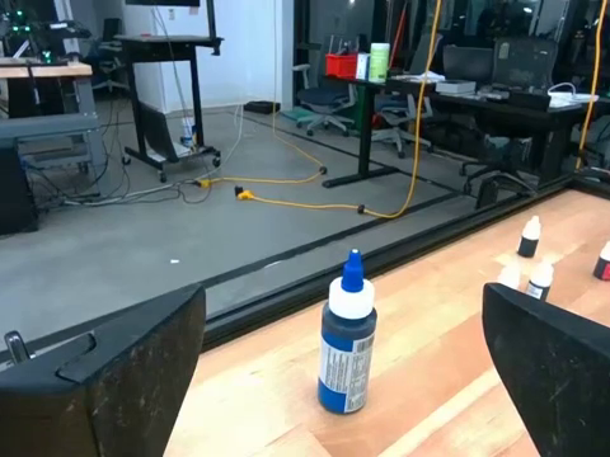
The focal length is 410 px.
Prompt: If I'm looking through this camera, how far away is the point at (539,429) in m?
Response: 0.08

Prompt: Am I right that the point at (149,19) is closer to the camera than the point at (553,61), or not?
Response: Nope

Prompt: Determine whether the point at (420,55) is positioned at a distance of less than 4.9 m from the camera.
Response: Yep

